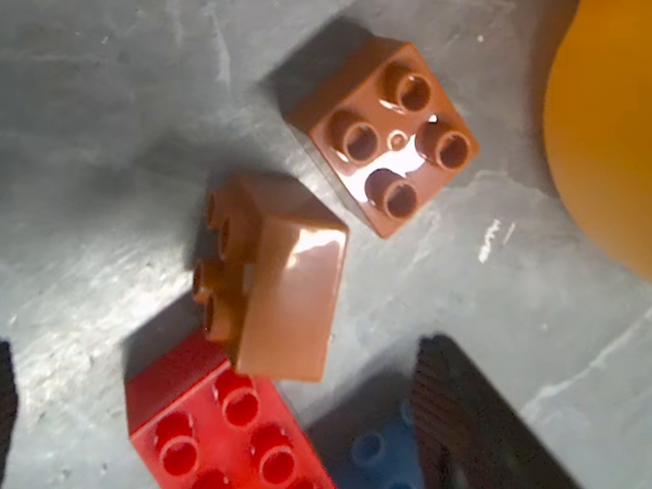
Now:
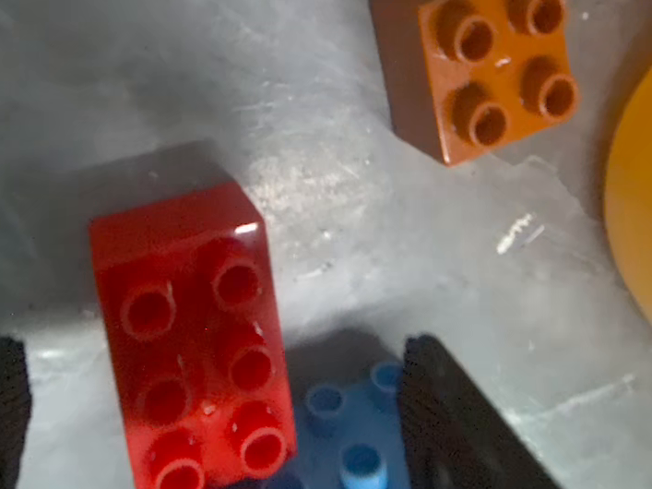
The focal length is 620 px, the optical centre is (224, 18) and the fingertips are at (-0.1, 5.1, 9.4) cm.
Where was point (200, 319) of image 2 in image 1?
[226, 442]
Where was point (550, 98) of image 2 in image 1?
[445, 154]
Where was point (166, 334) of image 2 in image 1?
[199, 469]
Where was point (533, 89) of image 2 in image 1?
[431, 148]
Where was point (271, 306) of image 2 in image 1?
[280, 408]
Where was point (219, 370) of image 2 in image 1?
[253, 476]
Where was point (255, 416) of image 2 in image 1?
out of view
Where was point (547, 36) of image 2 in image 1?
[422, 111]
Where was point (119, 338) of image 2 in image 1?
[165, 483]
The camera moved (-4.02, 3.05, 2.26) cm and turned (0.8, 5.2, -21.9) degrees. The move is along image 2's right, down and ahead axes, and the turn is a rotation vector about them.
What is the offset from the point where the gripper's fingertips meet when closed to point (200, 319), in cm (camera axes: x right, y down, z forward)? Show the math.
In image 1: (226, 442)
Lens distortion: small
Corrected for the turn = (226, 442) rotated by (-0.8, -5.2, 21.9) degrees = (6, 420)
Shift in x = 6 - 200 = -194 px
Pixels from centre = 6 - 224 = -218 px
Depth = (focal length × move right - pixels from centre × move ahead) / shift = (620 × (-4.02) - (-218) × 2.26) / (-194) = (-2492.4 - (-492.68)) / (-194) = -1999.72 / (-194) = 10.3 cm
Right of the camera ≈ -0.4 cm
Down from the camera ≈ 4.7 cm
From the fingertips = (right, down, depth) - fingertips = (-0.4, 4.7, 10.3) - (-0.1, 5.1, 9.4) = (-0.3, -0.4, 0.9) cm
Between the fingers? maybe
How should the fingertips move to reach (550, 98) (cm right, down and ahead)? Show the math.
In image 1: (445, 154)
Lens distortion: small
Corrected for the turn = (445, 154) rotated by (-0.8, -5.2, 21.9) degrees = (319, 220)
Shift in x = 319 - 550 = -231 px
Pixels from centre = 319 - 224 = 95 px
Depth = (focal length × move right - pixels from centre × move ahead) / shift = (620 × (-4.02) - 95 × 2.26) / (-231) = (-2492.4 - 214.7) / (-231) = -2707.1 / (-231) = 11.7 cm
Right of the camera = (x - centre x) × depth / focal length = (550 - 224) × 11.7 / 620 = 6.2 cm
Down from the camera = (y - centre y) × depth / focal length = (98 - 18) × 11.7 / 620 = 1.5 cm
From the fingertips = (right, down, depth) - fingertips = (6.2, 1.5, 11.7) - (-0.1, 5.1, 9.4) = (6.3, -3.6, 2.3) cm
Between the fingers? no
